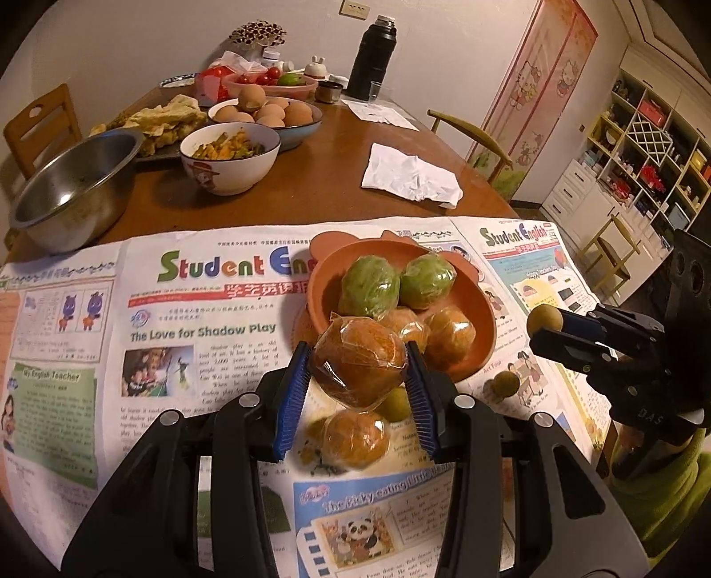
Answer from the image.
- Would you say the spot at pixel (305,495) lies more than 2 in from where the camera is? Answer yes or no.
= Yes
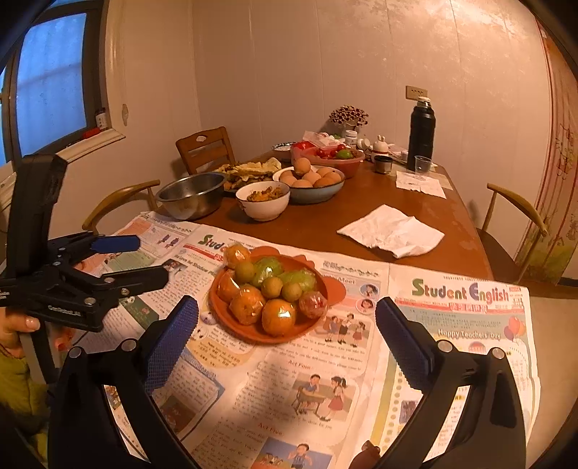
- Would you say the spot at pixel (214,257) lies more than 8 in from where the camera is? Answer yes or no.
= Yes
